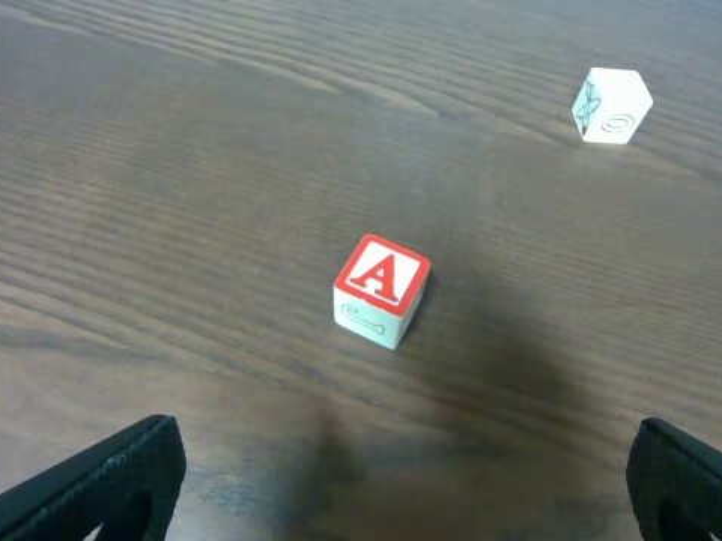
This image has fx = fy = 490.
Input: What's the camera depth reading for the cube at 379,283?
Output: 19 cm.
